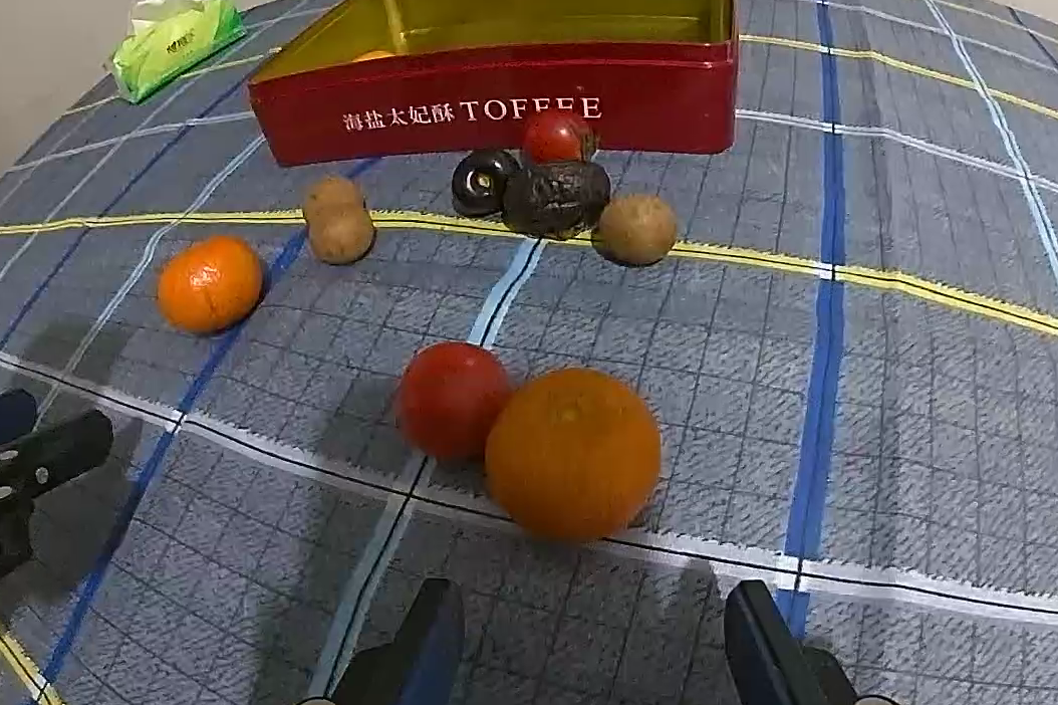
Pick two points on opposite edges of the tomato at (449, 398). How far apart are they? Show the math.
Physical span ≈ 3.1 cm
Opposite edges: (423, 453), (476, 345)
Span in pixels = √((476 - 423)² + (453 - 345)²) = 120 px
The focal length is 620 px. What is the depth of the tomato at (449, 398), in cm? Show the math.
Depth = focal length · physical span / span in pixels = 620 · 3.1 / 120 = 16.0 cm
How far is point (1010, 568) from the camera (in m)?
0.139
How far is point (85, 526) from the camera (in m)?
0.167
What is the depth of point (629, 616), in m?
0.143
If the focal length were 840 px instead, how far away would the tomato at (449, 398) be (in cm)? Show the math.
Depth = focal length · physical span / span in pixels = 840 · 3.1 / 120 = 21.7 cm
